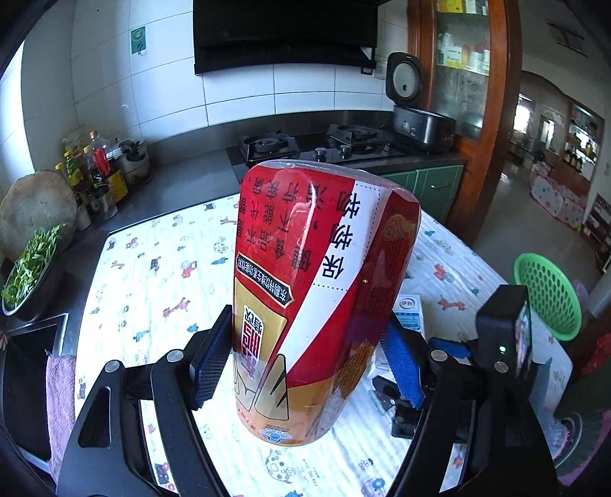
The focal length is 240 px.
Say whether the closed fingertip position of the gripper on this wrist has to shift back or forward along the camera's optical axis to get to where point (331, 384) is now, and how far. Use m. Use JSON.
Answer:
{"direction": "back", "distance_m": 0.050}

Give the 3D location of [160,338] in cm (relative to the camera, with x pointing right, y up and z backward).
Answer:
(-21.5, -13.3, -27.7)

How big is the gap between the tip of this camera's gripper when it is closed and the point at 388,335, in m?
0.050

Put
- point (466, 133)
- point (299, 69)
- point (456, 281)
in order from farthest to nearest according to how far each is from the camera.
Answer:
point (466, 133) > point (299, 69) > point (456, 281)

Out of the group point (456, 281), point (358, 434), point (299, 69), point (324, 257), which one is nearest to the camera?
point (324, 257)

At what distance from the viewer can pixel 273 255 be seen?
0.245 ft

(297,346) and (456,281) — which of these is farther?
(456,281)

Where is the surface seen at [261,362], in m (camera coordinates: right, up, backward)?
(-0.018, -0.045, -0.084)

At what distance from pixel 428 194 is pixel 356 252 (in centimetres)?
110.4

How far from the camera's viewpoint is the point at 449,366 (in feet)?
0.204

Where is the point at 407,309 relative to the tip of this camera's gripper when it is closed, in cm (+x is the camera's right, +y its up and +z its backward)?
(12.5, -4.3, -13.8)

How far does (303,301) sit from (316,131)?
122.6cm

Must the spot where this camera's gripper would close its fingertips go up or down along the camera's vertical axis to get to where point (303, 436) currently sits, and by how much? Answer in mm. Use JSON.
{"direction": "down", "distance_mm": 61}

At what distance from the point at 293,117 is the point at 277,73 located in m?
0.245

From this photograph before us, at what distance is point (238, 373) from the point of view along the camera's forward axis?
0.098 meters

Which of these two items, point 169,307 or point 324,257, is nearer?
point 324,257

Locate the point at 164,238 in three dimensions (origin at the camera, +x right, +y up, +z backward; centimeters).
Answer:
(-31.8, 1.9, -45.6)

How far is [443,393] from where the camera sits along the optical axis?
0.167 ft

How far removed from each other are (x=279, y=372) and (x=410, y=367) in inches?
1.92

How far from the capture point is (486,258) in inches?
58.23

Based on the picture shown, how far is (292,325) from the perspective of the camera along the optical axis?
0.240 ft

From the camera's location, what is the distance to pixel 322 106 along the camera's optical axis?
1.072 m

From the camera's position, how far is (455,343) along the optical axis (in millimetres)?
215

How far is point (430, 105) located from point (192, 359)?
1557 mm

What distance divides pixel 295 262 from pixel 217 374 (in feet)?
0.198

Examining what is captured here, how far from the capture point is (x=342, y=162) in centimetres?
79.8

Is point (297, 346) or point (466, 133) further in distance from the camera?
point (466, 133)
